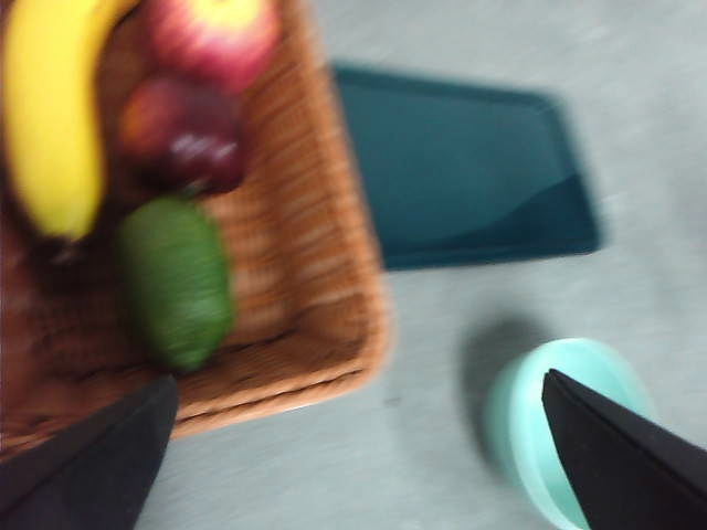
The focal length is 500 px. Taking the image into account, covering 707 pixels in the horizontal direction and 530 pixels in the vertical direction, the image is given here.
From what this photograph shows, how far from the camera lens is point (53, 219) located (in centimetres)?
22.8

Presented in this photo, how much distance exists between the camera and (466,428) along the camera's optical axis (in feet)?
1.13

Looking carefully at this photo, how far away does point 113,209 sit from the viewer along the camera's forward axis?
0.28 m

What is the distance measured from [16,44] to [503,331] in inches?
13.72

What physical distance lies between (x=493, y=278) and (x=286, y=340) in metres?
0.19

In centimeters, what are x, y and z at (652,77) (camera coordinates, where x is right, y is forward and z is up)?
(34.8, 60.4, 22.5)

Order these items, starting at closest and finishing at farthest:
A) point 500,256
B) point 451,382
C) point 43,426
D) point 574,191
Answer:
point 43,426
point 451,382
point 500,256
point 574,191

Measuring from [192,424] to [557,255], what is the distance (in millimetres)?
336

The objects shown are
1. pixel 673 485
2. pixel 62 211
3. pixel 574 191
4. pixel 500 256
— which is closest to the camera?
pixel 673 485

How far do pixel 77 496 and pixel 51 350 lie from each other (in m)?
0.18

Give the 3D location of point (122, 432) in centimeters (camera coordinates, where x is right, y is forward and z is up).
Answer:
(-4.7, 9.8, -3.3)

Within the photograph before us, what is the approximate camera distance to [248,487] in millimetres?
272

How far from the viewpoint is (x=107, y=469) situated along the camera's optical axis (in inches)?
3.72

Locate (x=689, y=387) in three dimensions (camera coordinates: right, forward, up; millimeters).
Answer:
(306, 470, -114)

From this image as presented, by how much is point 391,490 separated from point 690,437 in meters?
0.31

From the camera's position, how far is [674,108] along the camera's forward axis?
0.61 metres

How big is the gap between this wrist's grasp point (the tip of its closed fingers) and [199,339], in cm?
13.4

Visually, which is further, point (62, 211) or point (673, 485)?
point (62, 211)

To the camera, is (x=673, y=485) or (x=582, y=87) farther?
(x=582, y=87)

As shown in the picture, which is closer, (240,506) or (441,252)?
(240,506)

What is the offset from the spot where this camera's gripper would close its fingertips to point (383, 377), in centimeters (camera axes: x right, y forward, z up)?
(1.3, 20.5, -4.4)

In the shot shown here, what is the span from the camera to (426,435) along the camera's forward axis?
0.33m

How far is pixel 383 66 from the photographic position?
0.41 meters

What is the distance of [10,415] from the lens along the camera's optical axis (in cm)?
19.5

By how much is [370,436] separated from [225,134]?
0.20 m

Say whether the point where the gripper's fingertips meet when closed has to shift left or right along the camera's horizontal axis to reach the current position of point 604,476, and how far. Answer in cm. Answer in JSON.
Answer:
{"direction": "right", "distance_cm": 4.5}

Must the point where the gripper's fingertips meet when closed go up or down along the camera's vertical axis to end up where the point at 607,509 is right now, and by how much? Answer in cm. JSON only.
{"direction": "down", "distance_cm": 1.7}
